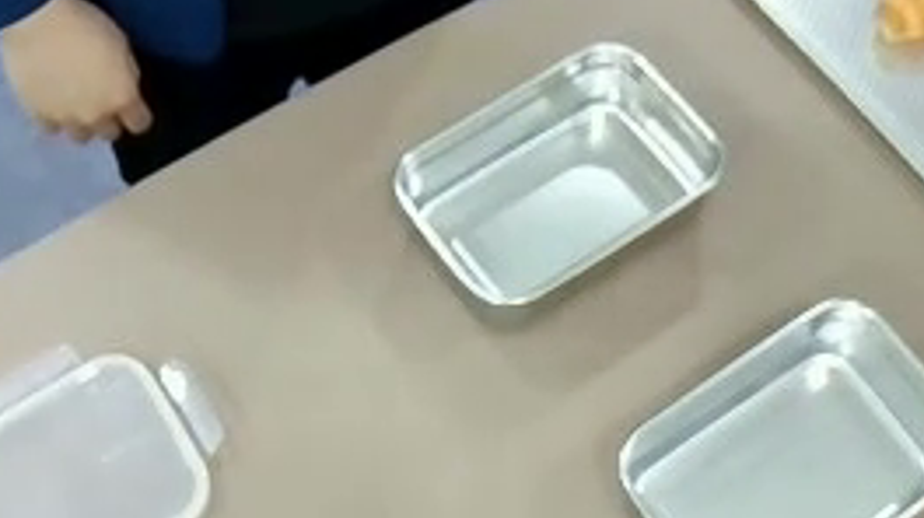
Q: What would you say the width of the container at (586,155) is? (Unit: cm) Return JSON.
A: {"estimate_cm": 12.2}
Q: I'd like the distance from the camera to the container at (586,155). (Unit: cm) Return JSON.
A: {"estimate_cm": 82.3}
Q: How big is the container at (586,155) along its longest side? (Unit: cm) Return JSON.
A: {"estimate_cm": 18.2}
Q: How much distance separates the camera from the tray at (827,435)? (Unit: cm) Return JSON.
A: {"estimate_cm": 73.0}
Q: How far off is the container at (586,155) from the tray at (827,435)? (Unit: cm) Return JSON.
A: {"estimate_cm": 24.3}
